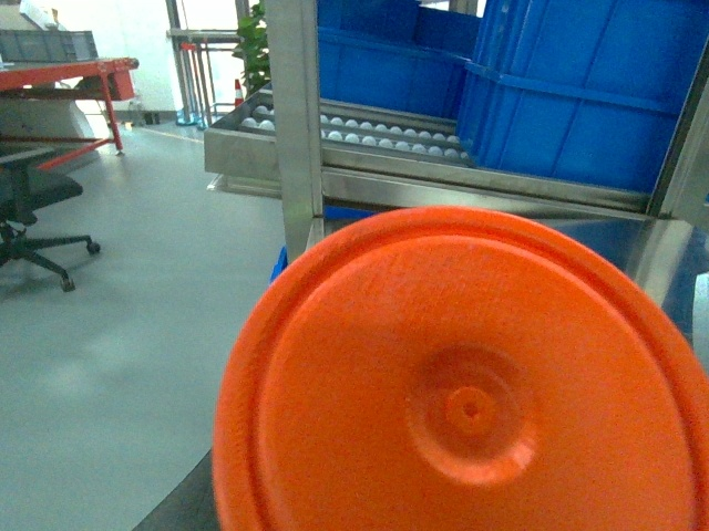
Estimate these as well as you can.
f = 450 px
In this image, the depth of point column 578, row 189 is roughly 775 millimetres.
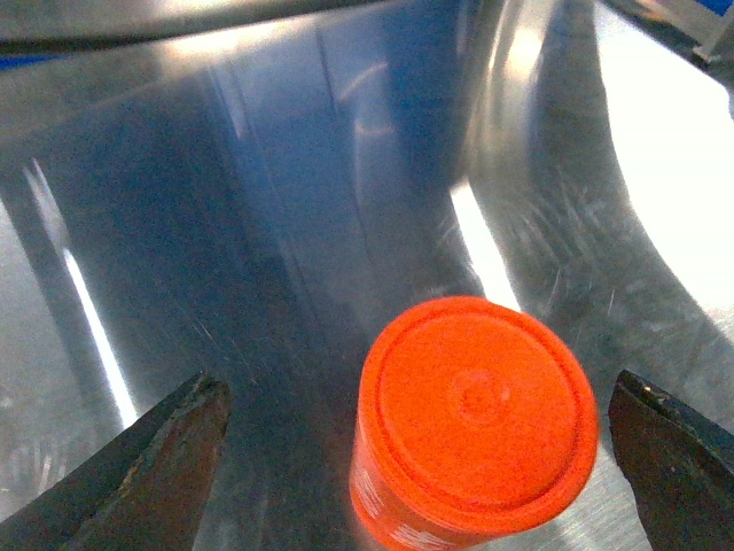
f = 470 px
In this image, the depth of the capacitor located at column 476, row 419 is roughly 87 millimetres.
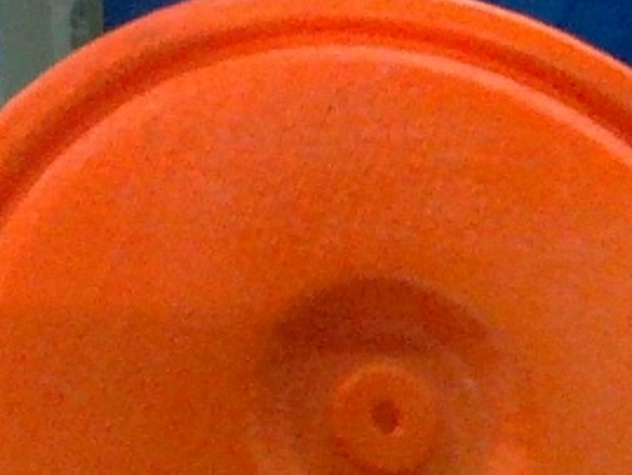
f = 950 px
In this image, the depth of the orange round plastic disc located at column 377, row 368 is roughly 76 millimetres.
